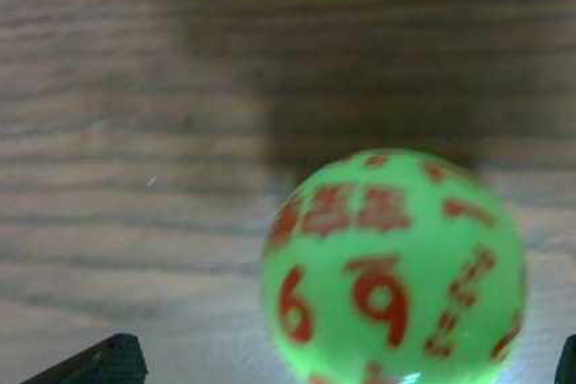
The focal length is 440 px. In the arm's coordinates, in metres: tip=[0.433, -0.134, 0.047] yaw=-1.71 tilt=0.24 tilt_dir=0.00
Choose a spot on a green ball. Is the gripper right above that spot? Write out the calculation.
Green ball: at (394, 262)
Going straight down, the gripper lands at: (337, 359)
Offset right in the picture ~ 0.012 m
Offset up in the picture ~ 0.024 m
Picture right, in the arm's axes = (cos(yaw), sin(yaw)) = (cos(-1.71), sin(-1.71)) = (-0.139, -0.990)
Picture up, in the arm's axes = (-sin(yaw), cos(yaw)) = (0.990, -0.139)
Move = offset right * picture right + offset up * picture up = 0.012 * (-0.139, -0.990) + 0.024 * (0.990, -0.139) = (0.022, -0.015) m
New position = tip + move = (0.433, -0.134) + (0.022, -0.015) = (0.455, -0.149) m
Length of the move = sqrt(0.022**2 + (-0.015)**2) = 0.027 m
Lined up (within 0.02 m)? 0.027 >= 0.02, so no
